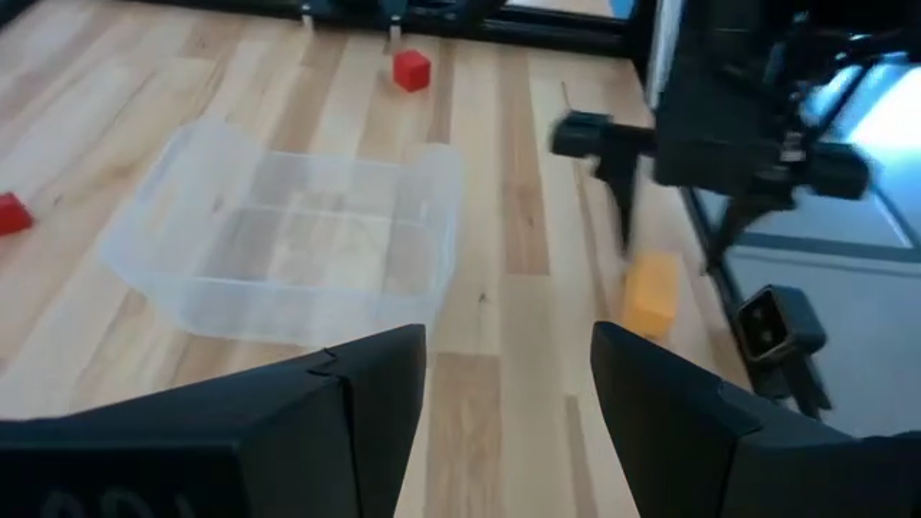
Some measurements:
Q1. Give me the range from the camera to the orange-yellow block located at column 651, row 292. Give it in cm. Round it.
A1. 35

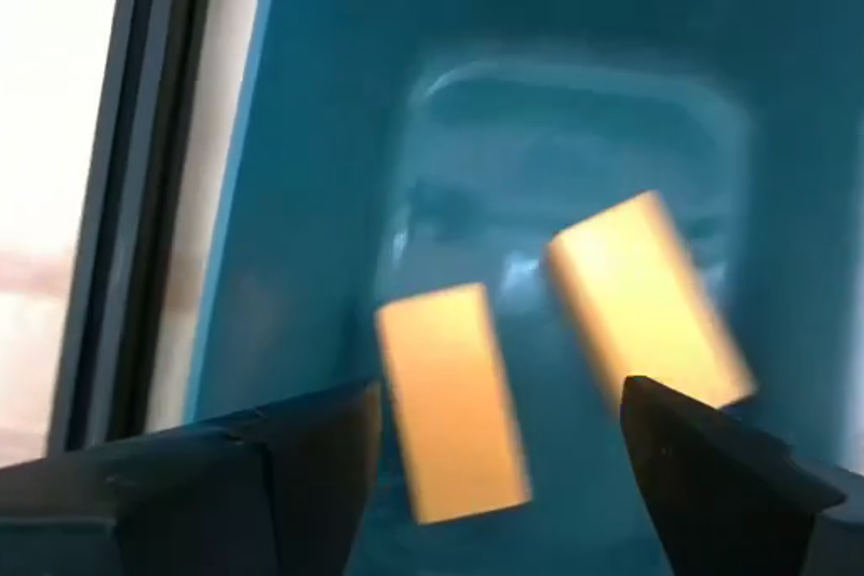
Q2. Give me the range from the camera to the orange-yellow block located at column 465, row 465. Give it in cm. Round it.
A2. 14

